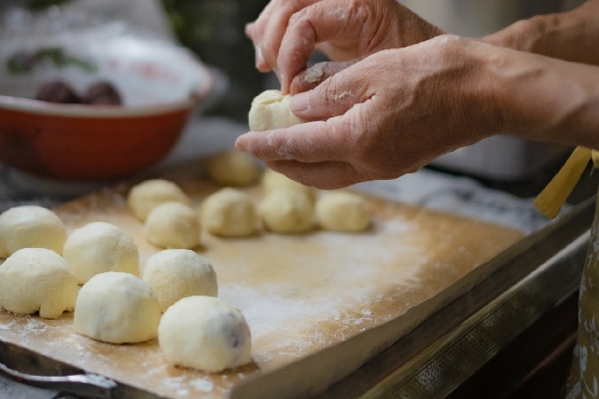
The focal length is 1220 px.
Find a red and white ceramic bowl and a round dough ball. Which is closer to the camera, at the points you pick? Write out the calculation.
Red and white ceramic bowl: pixel (74, 127), depth ≈ 99.6 cm
Round dough ball: pixel (205, 335), depth ≈ 76.1 cm
Compare the depths: 76.1 < 99.6
Closer: round dough ball
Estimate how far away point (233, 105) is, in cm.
132.9
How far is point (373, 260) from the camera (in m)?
0.94
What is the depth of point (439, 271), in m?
0.92
